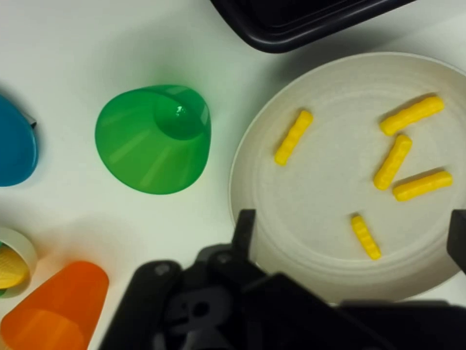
[INFO] far object the plate at (305, 195) vs the green cup at (154, 124): plate
[INFO] width across the green cup at (154, 124) (inches): 3.4
[INFO] the orange cup at (50, 322) range from camera (inches): 12.8
